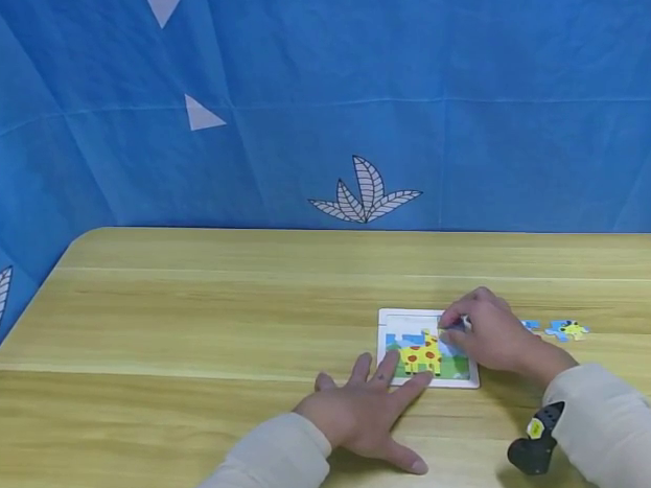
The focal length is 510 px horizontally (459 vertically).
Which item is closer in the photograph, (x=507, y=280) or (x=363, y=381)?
(x=363, y=381)

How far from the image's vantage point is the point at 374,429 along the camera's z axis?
1.448 feet

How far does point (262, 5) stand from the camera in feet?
1.659

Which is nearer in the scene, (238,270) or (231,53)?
(231,53)

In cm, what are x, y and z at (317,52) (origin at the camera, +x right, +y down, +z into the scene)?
(-0.8, -22.7, 54.1)

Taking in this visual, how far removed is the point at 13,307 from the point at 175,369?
24.7 cm

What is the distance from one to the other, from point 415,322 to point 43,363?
0.436 meters

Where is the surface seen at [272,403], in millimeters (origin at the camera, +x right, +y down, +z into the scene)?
(-55, 187, 542)

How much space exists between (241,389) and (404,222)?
336 millimetres

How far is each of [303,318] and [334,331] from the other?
0.144ft

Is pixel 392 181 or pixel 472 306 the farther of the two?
pixel 392 181

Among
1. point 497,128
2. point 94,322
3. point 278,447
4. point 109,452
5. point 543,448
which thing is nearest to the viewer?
point 278,447

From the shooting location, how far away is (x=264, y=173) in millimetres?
677

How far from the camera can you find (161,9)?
526 millimetres

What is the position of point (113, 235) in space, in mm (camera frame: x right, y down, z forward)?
(-316, -15, 774)

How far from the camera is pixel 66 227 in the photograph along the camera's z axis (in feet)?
2.454

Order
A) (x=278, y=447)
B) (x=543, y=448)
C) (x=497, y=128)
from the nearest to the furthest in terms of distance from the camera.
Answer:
(x=278, y=447) → (x=543, y=448) → (x=497, y=128)

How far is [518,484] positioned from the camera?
1.519 ft

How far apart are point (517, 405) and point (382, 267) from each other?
0.807 ft

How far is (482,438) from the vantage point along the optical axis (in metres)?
0.497

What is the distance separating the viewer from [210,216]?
0.766 m

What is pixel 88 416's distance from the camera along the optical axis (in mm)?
548

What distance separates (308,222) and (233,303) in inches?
6.84
